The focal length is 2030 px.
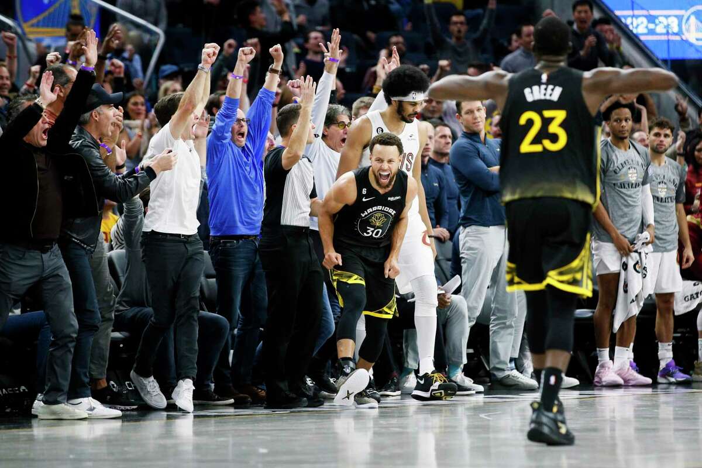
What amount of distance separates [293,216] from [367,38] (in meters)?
18.7

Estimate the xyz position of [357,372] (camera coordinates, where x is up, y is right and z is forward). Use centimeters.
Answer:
(-90, 4, 1313)

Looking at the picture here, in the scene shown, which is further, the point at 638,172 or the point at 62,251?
the point at 638,172

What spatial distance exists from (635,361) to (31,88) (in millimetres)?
6577

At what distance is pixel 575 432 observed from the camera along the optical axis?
1046 cm

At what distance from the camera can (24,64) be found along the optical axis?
22.6 m

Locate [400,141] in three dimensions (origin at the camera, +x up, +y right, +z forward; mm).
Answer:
(631, 339, 13891)

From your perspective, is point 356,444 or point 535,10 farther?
point 535,10

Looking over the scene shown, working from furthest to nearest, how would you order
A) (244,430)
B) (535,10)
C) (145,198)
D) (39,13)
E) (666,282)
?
1. (535,10)
2. (39,13)
3. (666,282)
4. (145,198)
5. (244,430)

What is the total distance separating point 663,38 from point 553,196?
20.1 meters

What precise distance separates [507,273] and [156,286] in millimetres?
3798

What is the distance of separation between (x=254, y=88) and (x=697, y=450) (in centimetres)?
1686

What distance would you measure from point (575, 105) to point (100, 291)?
5.02m

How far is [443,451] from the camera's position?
29.9 feet

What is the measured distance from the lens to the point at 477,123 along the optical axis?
1689cm

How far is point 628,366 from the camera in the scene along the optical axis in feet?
58.5

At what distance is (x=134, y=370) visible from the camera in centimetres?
1400

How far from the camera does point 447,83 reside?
34.1ft

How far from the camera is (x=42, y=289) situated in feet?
41.0

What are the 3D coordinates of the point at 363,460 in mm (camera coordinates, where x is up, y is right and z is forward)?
(-956, 53, 8555)

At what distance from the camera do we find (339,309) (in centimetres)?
1683

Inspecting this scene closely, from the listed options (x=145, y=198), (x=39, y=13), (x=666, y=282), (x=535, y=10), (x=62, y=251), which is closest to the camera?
(x=62, y=251)

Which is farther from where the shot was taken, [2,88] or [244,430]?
[2,88]
